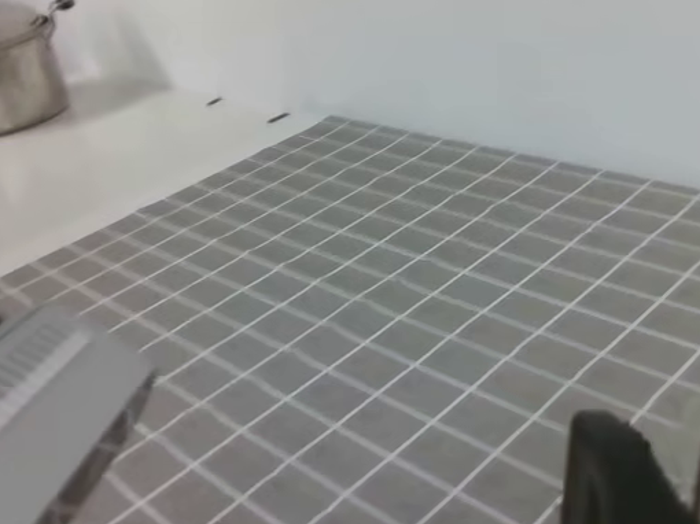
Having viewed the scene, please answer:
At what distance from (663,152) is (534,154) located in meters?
0.135

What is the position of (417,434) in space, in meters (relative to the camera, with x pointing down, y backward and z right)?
(0.105, -0.506, 0.042)

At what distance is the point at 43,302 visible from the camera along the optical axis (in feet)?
2.344

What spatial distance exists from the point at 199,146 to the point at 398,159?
0.916 feet

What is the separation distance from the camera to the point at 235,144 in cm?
102.1

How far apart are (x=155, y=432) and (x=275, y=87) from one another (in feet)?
2.150

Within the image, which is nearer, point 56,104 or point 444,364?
point 444,364

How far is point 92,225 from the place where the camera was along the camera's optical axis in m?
0.857

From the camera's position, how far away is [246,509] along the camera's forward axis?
0.469m

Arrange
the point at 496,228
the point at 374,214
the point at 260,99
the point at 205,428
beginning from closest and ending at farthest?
the point at 205,428 < the point at 496,228 < the point at 374,214 < the point at 260,99

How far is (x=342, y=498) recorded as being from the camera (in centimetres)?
46.6

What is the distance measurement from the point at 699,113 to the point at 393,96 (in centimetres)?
34.9

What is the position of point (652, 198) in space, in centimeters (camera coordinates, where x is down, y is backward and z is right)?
(-5.5, -73.4, 26.3)

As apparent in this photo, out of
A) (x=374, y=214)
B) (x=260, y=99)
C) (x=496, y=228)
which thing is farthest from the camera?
(x=260, y=99)

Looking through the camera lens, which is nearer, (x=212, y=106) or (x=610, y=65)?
(x=610, y=65)

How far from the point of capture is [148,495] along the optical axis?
488 millimetres

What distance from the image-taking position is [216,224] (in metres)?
0.811

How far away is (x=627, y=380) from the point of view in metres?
0.525

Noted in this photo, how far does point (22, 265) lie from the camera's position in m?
0.791

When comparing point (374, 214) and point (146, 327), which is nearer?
point (146, 327)

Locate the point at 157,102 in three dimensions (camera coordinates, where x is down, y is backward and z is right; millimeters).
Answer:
(-230, -1222, -278)

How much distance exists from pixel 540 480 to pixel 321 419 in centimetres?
14.4

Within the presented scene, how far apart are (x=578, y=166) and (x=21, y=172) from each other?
66.3 centimetres
